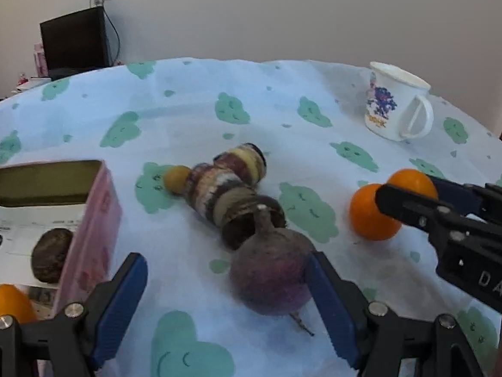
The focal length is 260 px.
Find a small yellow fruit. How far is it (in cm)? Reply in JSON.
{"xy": [174, 178], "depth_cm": 21.2}
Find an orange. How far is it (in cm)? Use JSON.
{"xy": [375, 226], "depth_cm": 17.1}
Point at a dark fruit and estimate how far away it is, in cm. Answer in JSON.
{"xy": [267, 267], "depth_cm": 11.9}
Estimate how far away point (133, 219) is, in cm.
19.6
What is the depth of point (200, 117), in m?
0.325
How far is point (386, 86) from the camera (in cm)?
28.7
